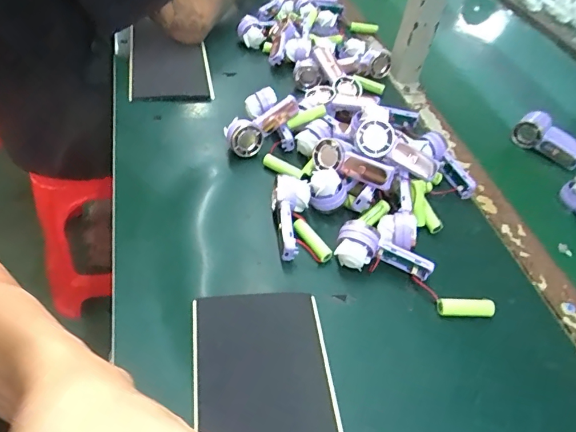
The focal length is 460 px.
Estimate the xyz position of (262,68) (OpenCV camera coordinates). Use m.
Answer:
(-0.040, -0.232, 0.719)

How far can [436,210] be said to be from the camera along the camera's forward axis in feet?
1.717

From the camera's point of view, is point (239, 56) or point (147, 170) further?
point (239, 56)

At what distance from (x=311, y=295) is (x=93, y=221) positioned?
1.229m

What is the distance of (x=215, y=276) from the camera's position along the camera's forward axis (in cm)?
42.6

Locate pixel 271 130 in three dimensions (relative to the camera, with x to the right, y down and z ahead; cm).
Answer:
(-2.0, -10.7, 56.8)

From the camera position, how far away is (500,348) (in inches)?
15.78

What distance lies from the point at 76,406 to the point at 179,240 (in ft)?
0.874

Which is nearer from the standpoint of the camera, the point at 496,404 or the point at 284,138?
the point at 496,404

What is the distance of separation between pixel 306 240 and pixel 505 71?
2.326ft

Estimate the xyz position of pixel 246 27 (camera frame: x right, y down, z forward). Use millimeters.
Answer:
(-67, -307, 743)

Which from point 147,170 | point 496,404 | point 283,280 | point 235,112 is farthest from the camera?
point 235,112

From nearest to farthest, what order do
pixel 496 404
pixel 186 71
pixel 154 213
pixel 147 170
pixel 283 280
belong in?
pixel 496 404
pixel 283 280
pixel 154 213
pixel 147 170
pixel 186 71

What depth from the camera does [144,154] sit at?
548mm

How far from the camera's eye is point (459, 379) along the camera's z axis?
385 mm

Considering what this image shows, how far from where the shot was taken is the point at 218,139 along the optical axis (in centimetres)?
55.9

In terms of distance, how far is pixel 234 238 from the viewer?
466 millimetres

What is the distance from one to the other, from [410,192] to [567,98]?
1.820 ft

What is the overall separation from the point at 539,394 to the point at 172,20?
656 millimetres

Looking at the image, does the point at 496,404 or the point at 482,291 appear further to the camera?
the point at 482,291

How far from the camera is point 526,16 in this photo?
98.9 centimetres

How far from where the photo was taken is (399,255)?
17.28 inches

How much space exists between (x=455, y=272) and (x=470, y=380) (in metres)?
0.105
